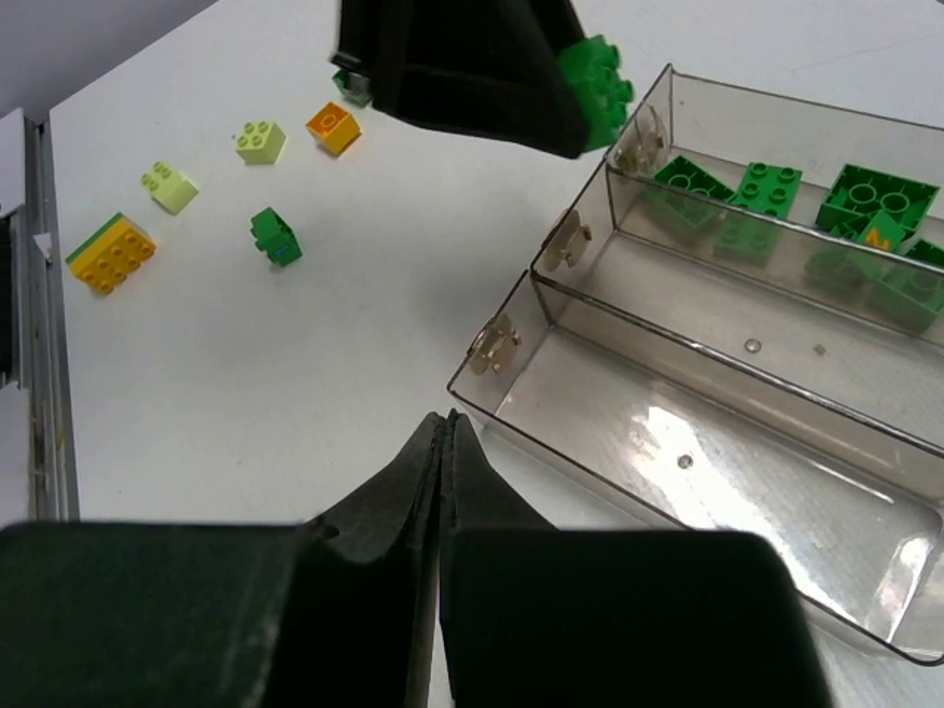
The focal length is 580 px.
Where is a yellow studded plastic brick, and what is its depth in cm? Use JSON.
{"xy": [171, 191], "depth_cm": 52.5}
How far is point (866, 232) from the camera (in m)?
0.294
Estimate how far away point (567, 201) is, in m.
0.405
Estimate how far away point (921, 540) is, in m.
0.265
